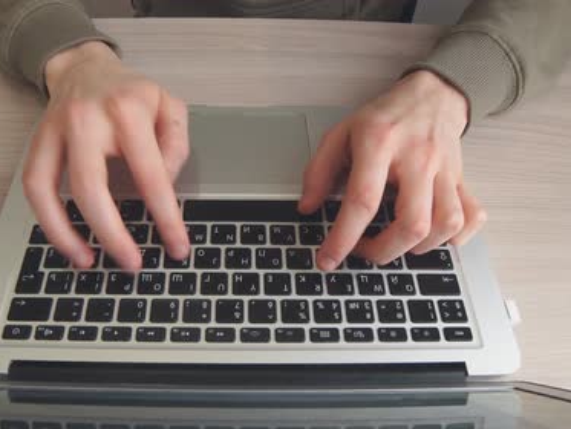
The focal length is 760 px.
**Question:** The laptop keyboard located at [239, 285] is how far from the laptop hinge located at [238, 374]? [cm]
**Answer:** 5.7cm

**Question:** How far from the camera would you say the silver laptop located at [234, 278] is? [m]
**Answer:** 0.474m

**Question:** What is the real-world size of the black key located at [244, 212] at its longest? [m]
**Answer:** 0.092m

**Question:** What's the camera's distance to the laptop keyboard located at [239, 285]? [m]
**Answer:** 0.470m

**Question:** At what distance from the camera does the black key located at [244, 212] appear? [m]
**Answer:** 0.508m

